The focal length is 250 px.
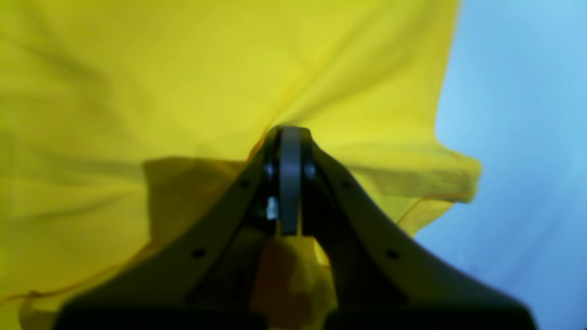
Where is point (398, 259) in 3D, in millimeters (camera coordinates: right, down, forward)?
(23, 21, 55)

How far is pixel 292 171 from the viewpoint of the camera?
8.7 cm

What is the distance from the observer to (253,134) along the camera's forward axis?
0.138 meters

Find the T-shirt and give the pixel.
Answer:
(183, 68)

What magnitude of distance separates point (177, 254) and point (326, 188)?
47mm

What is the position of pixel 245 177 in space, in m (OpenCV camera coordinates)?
(-0.016, 0.004, 0.086)

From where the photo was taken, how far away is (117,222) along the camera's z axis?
0.414ft

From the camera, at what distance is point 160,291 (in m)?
0.047

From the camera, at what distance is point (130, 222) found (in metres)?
0.126

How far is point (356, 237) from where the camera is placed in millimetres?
62

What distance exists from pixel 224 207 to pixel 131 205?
0.276 feet

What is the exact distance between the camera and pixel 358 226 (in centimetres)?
6.4

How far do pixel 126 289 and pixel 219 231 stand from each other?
0.022m

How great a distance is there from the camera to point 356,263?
0.209ft
